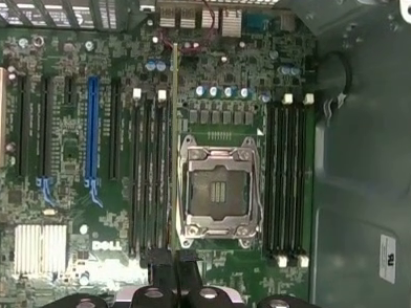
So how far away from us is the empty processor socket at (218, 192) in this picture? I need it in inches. 15.2
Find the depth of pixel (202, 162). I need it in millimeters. 377
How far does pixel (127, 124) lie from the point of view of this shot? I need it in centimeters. 36.8
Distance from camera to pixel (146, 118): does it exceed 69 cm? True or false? False
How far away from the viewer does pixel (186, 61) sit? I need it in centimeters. 37.6
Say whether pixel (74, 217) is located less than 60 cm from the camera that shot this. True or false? True
